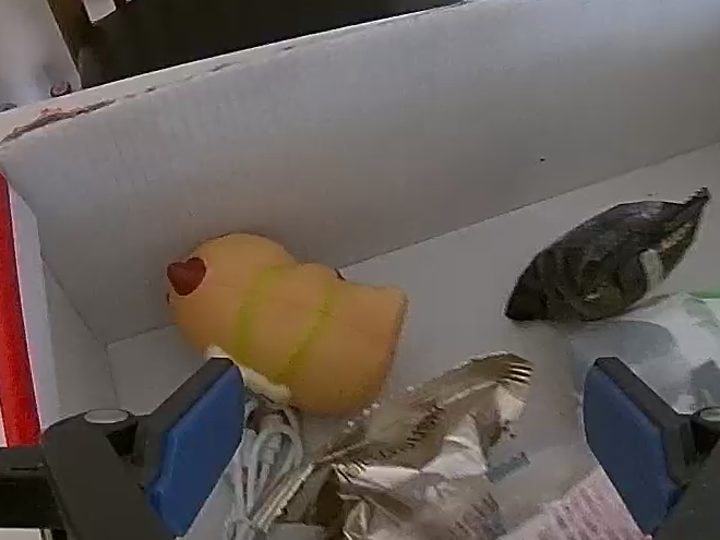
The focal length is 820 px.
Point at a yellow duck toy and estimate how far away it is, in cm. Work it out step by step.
Pixel: (294, 315)
Opposite edges: (166, 278), (392, 365)
Size in pixels = √((392 − 166)² + (365 − 278)²) = 242 px
Actual size ≈ 7.4 cm
Distance = focal length × actual size ÷ size in pixels = 820 × 7.4 ÷ 242 = 25.1 cm
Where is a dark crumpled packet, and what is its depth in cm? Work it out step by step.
Pixel: (610, 261)
Opposite edges: (586, 219), (638, 306)
Size in pixels = √((638 − 586)² + (306 − 219)²) = 101 px
Actual size ≈ 3.2 cm
Distance = focal length × actual size ÷ size in pixels = 820 × 3.2 ÷ 101 = 26.0 cm
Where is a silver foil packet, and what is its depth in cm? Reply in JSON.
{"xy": [424, 468], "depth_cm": 21.0}
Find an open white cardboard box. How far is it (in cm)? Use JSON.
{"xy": [424, 108], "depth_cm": 25.7}
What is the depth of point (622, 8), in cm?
25.5
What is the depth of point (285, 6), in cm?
90.7
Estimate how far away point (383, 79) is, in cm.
24.1
